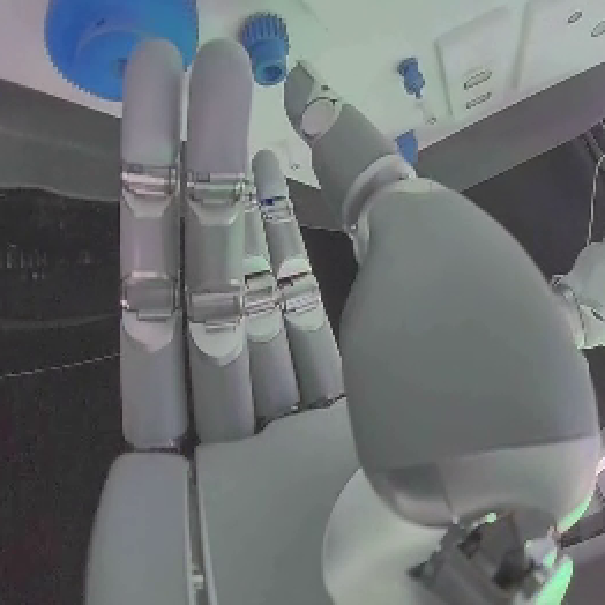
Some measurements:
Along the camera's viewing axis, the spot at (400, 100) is 20.6 cm out.
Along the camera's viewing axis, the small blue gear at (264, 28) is 11.0 cm out.
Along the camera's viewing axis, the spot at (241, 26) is 11.5 cm out.
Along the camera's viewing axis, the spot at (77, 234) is 57.7 cm out.
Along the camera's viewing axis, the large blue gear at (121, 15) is 7.7 cm out.
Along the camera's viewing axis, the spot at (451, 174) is 44.3 cm out.
